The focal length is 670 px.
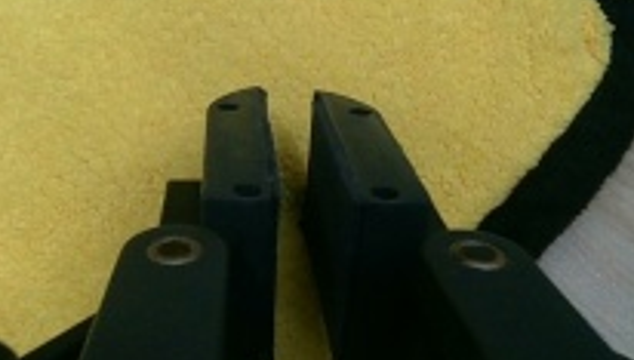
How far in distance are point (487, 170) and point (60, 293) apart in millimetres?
67

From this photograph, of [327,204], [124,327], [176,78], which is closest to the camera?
[124,327]

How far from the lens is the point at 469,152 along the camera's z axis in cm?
11.0

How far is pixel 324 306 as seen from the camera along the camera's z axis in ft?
0.282

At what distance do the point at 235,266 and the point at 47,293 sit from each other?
3.0 cm

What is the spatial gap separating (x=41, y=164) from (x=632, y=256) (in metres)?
0.098

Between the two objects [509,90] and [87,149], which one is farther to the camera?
[509,90]

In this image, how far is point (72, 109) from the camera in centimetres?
9.9

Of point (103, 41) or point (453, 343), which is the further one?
point (103, 41)

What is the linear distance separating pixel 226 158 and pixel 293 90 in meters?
0.030

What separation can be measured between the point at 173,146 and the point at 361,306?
3.9 centimetres

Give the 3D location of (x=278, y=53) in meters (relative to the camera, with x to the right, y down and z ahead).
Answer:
(-0.007, -0.021, 0.111)

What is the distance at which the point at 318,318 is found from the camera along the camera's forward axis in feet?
0.302

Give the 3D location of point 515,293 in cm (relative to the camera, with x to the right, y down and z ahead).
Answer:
(1.8, 1.0, 6.5)

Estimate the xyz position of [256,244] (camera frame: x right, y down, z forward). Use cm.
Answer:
(-0.7, 0.7, 7.4)

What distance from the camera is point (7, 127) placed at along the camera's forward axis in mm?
97

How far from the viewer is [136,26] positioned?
0.110m

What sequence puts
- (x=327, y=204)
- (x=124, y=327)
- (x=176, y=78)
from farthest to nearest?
(x=176, y=78), (x=327, y=204), (x=124, y=327)

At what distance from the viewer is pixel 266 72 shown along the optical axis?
0.108m

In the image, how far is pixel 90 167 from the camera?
9.6 cm

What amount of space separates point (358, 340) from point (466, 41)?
0.068 metres

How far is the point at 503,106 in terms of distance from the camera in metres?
0.126

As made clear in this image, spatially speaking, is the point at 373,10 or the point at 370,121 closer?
the point at 370,121
